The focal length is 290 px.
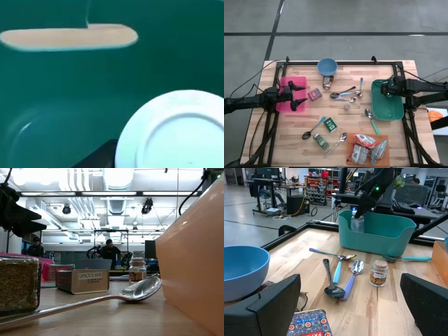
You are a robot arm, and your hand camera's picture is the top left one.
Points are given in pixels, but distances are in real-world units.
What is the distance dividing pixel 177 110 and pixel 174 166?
0.055 feet

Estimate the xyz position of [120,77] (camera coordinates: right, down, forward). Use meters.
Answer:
(0.006, -0.004, 0.181)

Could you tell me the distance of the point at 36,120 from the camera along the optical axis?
0.727ft

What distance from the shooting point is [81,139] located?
21.4 centimetres

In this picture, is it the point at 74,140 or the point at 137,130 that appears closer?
the point at 137,130

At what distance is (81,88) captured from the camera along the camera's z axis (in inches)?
7.78

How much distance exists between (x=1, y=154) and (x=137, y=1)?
0.157 metres

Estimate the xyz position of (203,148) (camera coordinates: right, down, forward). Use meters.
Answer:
(0.027, 0.019, 0.083)

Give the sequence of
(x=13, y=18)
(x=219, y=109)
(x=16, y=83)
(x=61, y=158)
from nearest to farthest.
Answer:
(x=219, y=109)
(x=13, y=18)
(x=16, y=83)
(x=61, y=158)

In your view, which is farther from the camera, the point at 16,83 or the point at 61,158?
the point at 61,158

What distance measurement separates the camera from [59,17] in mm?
121

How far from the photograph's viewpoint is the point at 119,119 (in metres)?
0.210

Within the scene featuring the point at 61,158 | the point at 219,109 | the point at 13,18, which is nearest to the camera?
the point at 219,109

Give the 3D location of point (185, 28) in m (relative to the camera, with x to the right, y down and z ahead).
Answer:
(0.031, -0.023, 0.122)

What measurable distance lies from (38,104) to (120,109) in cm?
5.6

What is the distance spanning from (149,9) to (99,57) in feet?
0.171

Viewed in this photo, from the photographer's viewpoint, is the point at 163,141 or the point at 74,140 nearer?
the point at 163,141

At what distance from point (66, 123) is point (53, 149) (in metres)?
0.020

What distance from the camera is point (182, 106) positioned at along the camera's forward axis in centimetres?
8.8

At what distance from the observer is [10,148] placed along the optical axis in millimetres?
220

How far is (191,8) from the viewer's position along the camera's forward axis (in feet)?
0.359

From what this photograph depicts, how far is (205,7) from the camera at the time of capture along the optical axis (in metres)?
0.106
